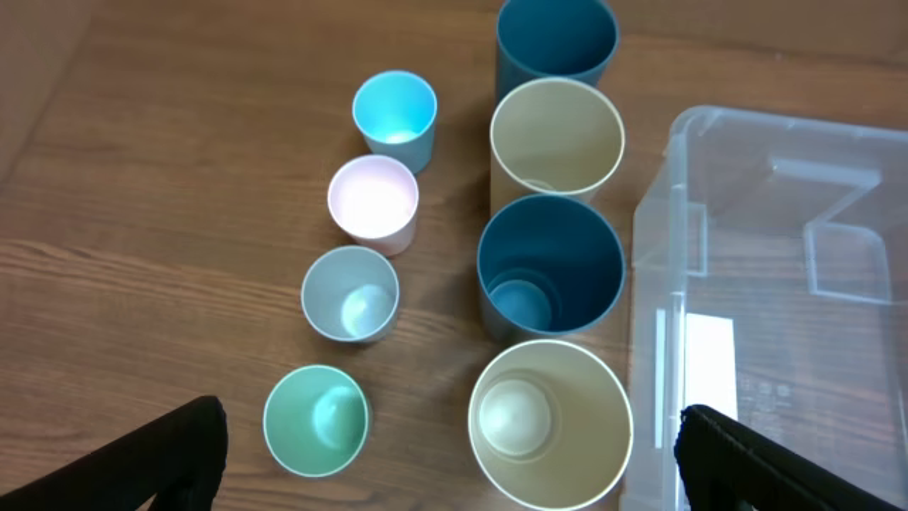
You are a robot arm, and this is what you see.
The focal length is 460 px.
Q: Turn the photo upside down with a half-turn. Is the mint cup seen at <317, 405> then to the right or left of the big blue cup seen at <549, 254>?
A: Right.
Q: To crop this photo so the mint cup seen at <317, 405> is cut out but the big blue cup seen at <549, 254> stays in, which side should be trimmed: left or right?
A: Left.
